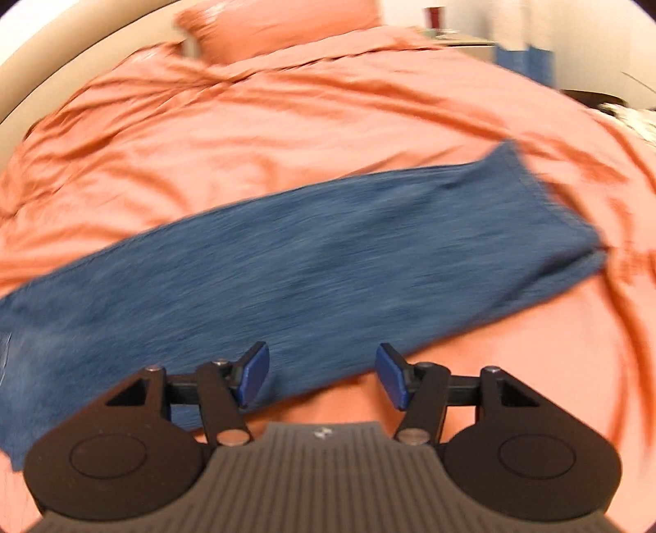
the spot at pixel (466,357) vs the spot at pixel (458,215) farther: the spot at pixel (458,215)
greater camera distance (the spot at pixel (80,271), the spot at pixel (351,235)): the spot at pixel (80,271)
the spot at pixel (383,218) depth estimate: 27.4 centimeters
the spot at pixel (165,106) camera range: 61.1 centimeters
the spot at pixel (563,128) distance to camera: 30.4 centimeters
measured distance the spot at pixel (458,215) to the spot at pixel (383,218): 7.3 centimeters
